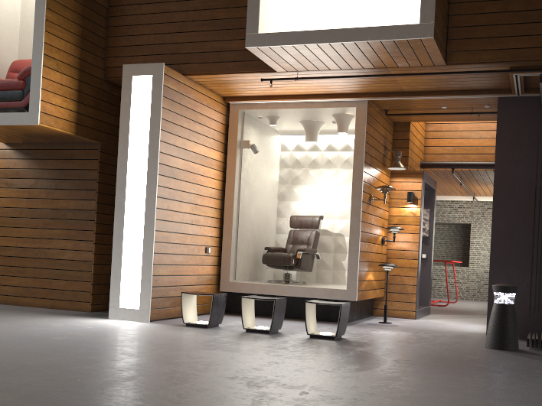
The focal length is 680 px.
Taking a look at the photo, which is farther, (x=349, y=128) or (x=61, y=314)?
(x=349, y=128)

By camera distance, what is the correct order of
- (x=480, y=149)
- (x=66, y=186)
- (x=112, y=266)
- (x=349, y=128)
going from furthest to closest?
(x=480, y=149)
(x=349, y=128)
(x=66, y=186)
(x=112, y=266)

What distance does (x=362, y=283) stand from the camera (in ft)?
30.1

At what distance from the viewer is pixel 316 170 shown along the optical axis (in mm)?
11056

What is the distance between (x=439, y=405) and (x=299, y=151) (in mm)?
7538

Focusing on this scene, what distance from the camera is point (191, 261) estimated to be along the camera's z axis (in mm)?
8945

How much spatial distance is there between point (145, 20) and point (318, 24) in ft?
7.33

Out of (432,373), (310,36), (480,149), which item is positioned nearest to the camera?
(432,373)

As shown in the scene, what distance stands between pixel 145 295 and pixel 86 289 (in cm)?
130

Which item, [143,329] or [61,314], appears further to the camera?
[61,314]

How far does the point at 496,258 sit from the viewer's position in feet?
27.6

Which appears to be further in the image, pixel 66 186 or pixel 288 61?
pixel 66 186

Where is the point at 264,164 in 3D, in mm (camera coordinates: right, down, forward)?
(-97, -593, 10702)

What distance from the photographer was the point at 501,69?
7.49 metres

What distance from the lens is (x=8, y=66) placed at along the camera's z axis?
379 inches

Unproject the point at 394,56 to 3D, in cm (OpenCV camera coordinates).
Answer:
(133, -156, 733)

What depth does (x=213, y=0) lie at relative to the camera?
8665 mm

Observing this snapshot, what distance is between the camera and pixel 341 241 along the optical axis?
10.8 metres

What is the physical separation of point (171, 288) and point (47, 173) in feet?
8.04

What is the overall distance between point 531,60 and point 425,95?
170 centimetres

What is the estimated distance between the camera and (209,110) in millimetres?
9358

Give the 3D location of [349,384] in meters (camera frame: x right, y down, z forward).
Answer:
(0.53, 1.24, 4.54)

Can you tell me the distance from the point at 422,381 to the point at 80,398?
2.38 metres
